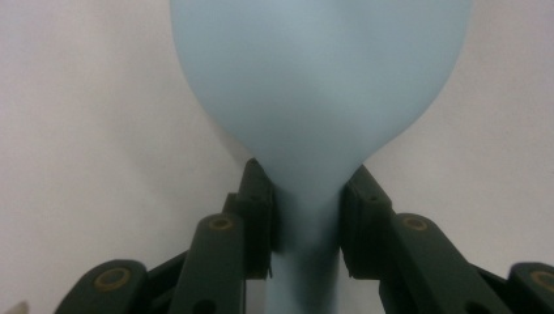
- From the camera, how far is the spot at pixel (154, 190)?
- 0.113 m.
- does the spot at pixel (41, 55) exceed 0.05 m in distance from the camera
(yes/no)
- Yes.
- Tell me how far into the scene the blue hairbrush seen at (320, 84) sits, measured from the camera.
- 0.069 m.
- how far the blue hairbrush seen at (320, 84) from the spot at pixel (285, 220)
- 0.039 m.
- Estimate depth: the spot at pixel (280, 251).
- 0.083 m.
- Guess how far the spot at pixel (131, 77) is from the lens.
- 0.106 m.
